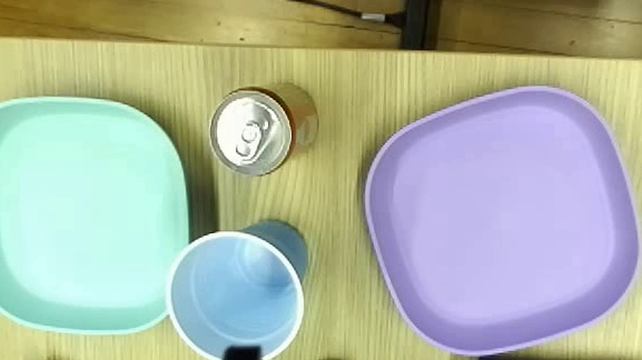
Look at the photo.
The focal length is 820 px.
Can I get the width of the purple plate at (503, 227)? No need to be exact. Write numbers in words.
Eighteen centimetres.
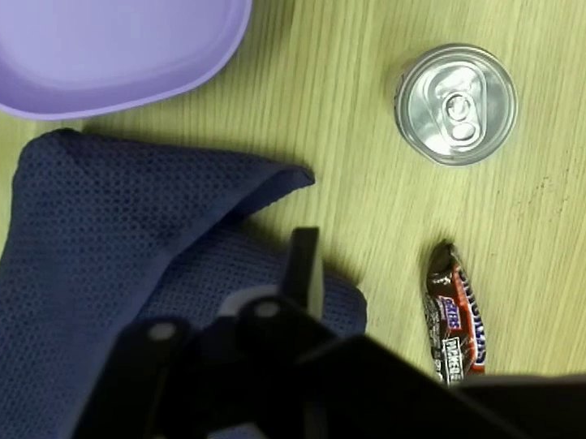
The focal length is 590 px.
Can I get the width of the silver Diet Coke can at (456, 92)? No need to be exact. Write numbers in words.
Five centimetres.
